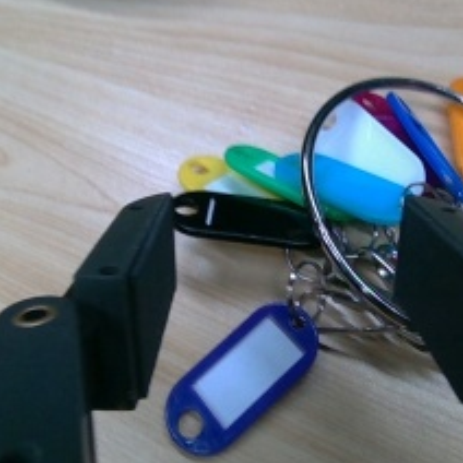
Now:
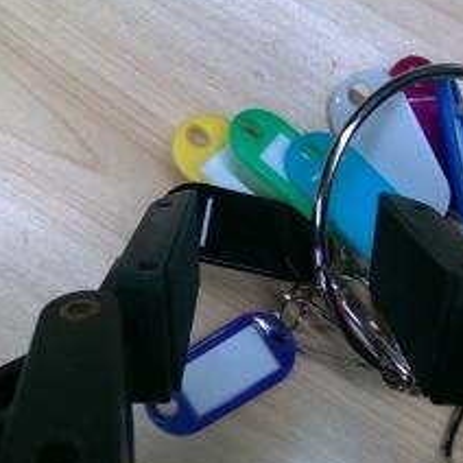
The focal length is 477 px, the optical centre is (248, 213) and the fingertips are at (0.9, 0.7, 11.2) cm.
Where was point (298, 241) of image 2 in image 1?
[297, 221]
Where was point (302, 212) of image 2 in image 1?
[297, 203]
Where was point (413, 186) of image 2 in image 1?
[393, 172]
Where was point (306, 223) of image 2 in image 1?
[303, 211]
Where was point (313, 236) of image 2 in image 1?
[311, 220]
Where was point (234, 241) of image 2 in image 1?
[238, 221]
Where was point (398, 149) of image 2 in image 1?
[370, 147]
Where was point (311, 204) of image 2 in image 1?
[302, 192]
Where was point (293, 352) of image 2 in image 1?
[315, 342]
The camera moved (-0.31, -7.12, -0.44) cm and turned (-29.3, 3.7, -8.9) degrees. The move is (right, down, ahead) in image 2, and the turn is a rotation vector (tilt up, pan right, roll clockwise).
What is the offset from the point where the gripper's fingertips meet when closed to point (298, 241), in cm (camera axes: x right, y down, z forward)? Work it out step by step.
In image 1: (297, 221)
Lens distortion: small
With the camera's turn undone = (297, 221) rotated by (29.3, -3.7, 8.9) degrees = (289, -36)
Parallax in y = -36 - 241 = -277 px
Pixels from centre = -36 - 213 = -249 px
Depth = (focal length * move down - pixels from centre * move ahead) / parallax = (477 * (-7.12) - (-249) * (-0.44)) / (-277) = (-3396.24 - 109.56) / (-277) = -3505.8 / (-277) = 12.7 cm
Right of the camera = (x - centre x) * depth / focal length = (298 - 248) * 12.7 / 477 = 1.3 cm
Down from the camera = (y - centre y) * depth / focal length = (241 - 213) * 12.7 / 477 = 0.7 cm
Offset = (right, down, depth) - fingertips = (1.3, 0.7, 12.7) - (0.9, 0.7, 11.2) = (0.4, 0.0, 1.5) cm
Would the fingertips close on that exact spot? maybe
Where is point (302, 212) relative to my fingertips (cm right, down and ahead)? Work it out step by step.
In image 1: (297, 203)
Lens distortion: small
With the camera's turn undone = (297, 203) rotated by (29.3, -3.7, 8.9) degrees = (293, -59)
Parallax in y = -59 - 212 = -271 px
Pixels from centre = -59 - 213 = -272 px
Depth = (focal length * move down - pixels from centre * move ahead) / parallax = (477 * (-7.12) - (-272) * (-0.44)) / (-271) = (-3396.24 - 119.68) / (-271) = -3515.92 / (-271) = 13.0 cm
Right of the camera = (x - centre x) * depth / focal length = (302 - 248) * 13.0 / 477 = 1.5 cm
Down from the camera = (y - centre y) * depth / focal length = (212 - 213) * 13.0 / 477 = 0.0 cm
Offset = (right, down, depth) - fingertips = (1.5, 0.0, 13.0) - (0.9, 0.7, 11.2) = (0.6, -0.7, 1.8) cm
Would the fingertips close on that exact spot? no
